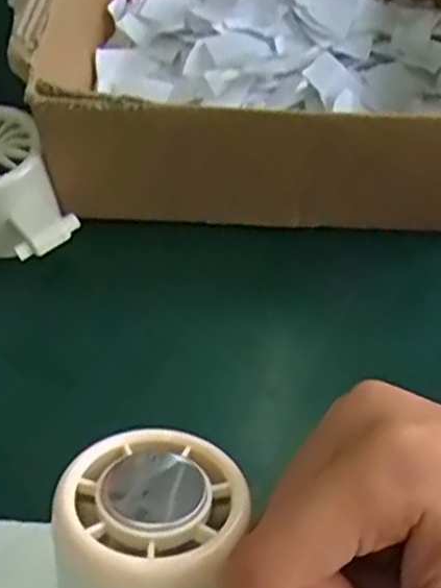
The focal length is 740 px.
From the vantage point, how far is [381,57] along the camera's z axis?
39.5 cm

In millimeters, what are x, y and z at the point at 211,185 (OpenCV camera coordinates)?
(-4, -49, 338)

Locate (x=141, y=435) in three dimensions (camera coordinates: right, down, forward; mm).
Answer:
(-25, 44, 231)

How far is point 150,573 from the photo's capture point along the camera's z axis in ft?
0.629

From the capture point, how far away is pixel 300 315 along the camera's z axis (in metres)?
0.379

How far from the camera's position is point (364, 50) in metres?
0.390

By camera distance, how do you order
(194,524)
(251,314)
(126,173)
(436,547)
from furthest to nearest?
(251,314), (126,173), (194,524), (436,547)

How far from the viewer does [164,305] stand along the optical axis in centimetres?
37.2

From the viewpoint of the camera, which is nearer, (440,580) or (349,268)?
(440,580)

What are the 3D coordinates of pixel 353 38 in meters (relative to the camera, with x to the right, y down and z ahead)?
(0.071, -0.135, 0.393)

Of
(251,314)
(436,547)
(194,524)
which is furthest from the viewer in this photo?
(251,314)

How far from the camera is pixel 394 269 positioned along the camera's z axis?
1.175 feet

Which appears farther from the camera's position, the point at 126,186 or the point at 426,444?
the point at 126,186

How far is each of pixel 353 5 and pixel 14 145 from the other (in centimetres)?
20.0

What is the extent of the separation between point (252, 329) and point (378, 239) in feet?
0.265

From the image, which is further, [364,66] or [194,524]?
[364,66]

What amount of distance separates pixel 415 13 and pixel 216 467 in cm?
30.0

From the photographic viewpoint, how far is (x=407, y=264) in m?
0.355

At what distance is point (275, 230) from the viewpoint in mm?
356

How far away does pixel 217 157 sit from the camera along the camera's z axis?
32.4 cm

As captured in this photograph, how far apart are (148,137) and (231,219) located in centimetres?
6.0

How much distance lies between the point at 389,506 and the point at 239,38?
28.9 cm

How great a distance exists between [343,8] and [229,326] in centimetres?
18.1
